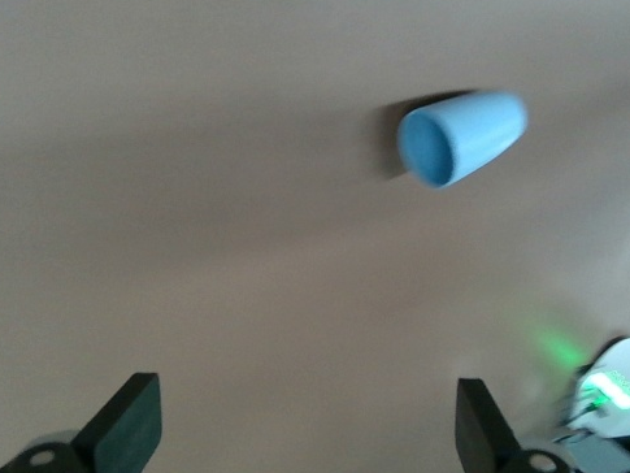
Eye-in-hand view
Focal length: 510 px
Query: what depth is the point at column 138, row 131 at
A rough figure will do. Use a full sentence.
Result: Looking through the camera, the point at column 138, row 131 is about 0.38 meters away.
Query: Range to the point at column 101, row 442? A rough figure will do. Use a full sentence.
Result: The point at column 101, row 442 lies at roughly 0.12 meters from the camera.
Query: Which is farther from the spot the photo was taken from, the point at column 424, row 96 or the point at column 302, row 469? Use a full sentence.
Result: Seen from the camera, of the point at column 424, row 96 and the point at column 302, row 469 the further one is the point at column 302, row 469.
Query: The point at column 555, row 46 — depth? A rough figure will do. Use a full sentence.
Result: The camera depth at the point at column 555, row 46 is 0.52 meters.
Query: What distance is the point at column 576, row 343 from the camera at? A rough figure will do. Use a full sentence.
Result: The point at column 576, row 343 has a depth from the camera of 0.87 meters.
Query: Range to the point at column 172, row 9? A rough figure will do. Use a full sentence.
Result: The camera is separated from the point at column 172, row 9 by 0.35 meters.
